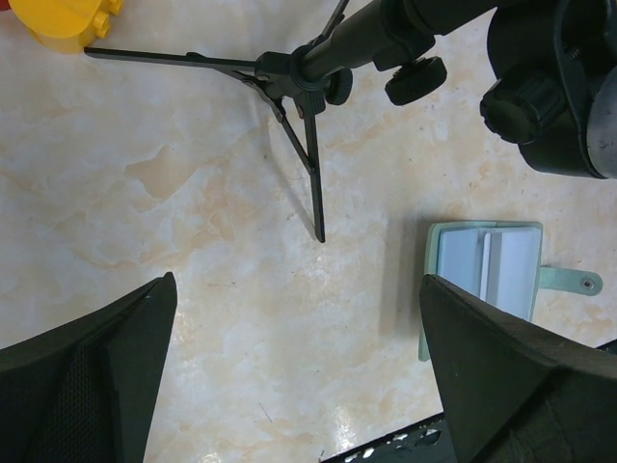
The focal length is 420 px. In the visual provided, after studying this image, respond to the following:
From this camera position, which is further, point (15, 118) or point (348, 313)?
point (348, 313)

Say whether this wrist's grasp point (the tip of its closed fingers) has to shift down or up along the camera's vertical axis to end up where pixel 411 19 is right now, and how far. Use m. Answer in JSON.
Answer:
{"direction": "up", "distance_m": 0.083}

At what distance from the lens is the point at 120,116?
0.806ft

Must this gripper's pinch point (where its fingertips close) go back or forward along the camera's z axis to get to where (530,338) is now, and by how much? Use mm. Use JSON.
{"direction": "back", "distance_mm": 60}

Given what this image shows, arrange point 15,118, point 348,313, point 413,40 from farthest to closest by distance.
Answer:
point 348,313 → point 15,118 → point 413,40

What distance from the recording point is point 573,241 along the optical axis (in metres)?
0.411

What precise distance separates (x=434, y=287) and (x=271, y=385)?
20.9 centimetres

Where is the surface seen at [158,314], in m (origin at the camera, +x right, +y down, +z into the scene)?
(-0.046, 0.026, 0.127)

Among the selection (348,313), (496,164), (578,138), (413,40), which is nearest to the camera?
(578,138)

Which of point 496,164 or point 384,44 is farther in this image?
point 496,164

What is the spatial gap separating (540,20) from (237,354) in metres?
0.261

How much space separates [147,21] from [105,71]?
40mm

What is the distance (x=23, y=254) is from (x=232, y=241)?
123mm

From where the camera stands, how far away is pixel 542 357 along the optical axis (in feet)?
0.256

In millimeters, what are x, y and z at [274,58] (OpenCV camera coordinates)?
(-17, -87, 209)

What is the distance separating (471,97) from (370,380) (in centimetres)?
24.5

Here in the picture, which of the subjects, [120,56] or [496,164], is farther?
[496,164]

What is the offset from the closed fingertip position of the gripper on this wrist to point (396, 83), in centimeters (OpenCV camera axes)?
(3.6, -7.3, 0.3)

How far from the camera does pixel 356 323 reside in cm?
32.9

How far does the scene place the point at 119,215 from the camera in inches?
9.94

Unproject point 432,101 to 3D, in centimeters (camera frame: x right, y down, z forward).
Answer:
(9.7, -10.2, 32.8)

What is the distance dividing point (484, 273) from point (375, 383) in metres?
0.131

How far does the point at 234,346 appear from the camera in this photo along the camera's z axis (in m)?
0.292

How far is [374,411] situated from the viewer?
13.65 inches

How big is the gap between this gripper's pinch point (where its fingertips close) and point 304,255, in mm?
154

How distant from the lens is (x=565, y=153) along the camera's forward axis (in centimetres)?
11.2

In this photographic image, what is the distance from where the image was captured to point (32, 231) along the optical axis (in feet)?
0.773
